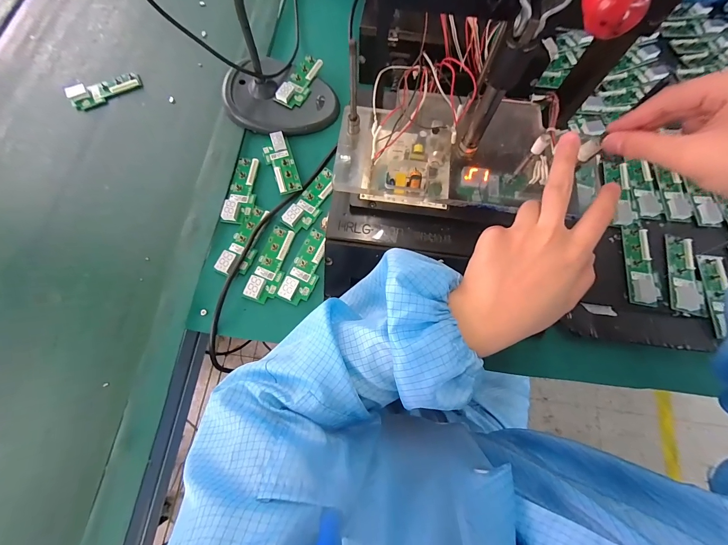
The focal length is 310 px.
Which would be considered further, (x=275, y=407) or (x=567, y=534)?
(x=275, y=407)

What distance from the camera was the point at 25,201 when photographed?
40.9 centimetres

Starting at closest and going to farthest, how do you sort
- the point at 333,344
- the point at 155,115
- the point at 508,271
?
1. the point at 508,271
2. the point at 333,344
3. the point at 155,115

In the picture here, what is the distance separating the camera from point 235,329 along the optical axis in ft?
1.199

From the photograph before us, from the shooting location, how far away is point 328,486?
7.99 inches

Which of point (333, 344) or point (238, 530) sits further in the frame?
point (333, 344)

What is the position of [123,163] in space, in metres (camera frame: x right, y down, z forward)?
(-0.334, -0.152, 0.428)

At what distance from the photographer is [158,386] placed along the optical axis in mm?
337

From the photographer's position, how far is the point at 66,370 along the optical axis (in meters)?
0.364

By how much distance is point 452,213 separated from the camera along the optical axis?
31.3 centimetres

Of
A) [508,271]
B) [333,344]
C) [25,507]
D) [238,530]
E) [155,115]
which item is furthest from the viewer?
[155,115]

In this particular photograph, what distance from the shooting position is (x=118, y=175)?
1.369 feet

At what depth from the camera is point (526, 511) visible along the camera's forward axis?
7.50 inches

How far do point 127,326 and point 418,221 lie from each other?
354 mm

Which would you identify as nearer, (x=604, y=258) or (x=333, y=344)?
(x=333, y=344)

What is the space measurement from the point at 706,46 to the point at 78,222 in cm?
97.8

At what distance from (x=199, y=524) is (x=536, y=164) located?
375 mm

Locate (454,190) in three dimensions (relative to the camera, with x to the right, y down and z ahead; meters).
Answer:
(0.094, -0.085, 0.321)

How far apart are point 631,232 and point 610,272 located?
0.203 feet

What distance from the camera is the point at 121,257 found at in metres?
0.390

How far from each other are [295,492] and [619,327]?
384mm

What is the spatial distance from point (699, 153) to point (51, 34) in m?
0.851

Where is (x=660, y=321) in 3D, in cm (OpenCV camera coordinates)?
(34.3, 5.7, 35.6)
